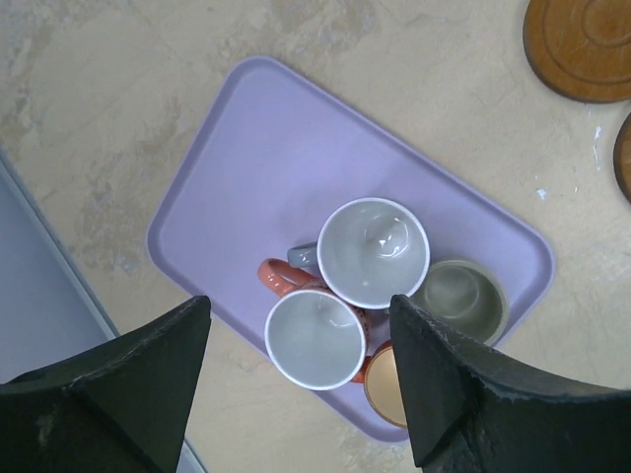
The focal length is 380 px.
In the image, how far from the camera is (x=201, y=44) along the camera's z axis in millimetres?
342

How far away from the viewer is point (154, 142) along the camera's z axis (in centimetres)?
36.8

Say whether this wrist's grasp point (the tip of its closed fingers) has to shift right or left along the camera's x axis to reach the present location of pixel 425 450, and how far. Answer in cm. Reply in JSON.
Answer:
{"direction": "right", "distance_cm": 3.6}

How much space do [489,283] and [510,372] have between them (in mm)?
198

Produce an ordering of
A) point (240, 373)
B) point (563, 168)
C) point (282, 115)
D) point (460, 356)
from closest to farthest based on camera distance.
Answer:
point (460, 356) → point (563, 168) → point (282, 115) → point (240, 373)

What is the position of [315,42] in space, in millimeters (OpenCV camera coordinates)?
(-4, -163, 315)

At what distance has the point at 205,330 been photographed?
140 millimetres

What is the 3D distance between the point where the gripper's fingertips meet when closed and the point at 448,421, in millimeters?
75

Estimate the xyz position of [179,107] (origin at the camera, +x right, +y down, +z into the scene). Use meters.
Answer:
(-0.131, -0.123, 0.356)

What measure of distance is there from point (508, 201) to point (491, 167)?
0.096 feet

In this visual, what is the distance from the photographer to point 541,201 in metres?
0.285

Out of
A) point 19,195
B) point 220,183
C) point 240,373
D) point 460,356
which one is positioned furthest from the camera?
point 19,195

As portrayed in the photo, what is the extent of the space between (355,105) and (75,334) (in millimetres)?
389

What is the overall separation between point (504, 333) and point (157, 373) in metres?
0.274

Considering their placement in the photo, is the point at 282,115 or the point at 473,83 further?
the point at 282,115

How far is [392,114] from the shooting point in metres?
0.306

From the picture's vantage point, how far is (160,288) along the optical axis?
387 mm

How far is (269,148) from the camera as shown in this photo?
0.334m

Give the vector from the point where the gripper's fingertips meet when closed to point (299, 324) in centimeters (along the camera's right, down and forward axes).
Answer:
(-0.7, 3.7, 13.1)

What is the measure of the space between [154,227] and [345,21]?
0.829ft

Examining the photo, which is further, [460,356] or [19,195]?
[19,195]

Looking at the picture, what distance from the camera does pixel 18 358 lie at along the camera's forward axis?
36.8 cm

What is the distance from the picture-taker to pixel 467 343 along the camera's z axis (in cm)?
9.7

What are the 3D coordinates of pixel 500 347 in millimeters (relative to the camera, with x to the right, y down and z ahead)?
(145, 86, 306)

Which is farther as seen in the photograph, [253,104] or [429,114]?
[253,104]

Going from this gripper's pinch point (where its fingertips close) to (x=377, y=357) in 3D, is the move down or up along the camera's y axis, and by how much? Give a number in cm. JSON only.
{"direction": "down", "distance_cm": 5.9}

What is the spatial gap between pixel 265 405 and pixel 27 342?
25.0cm
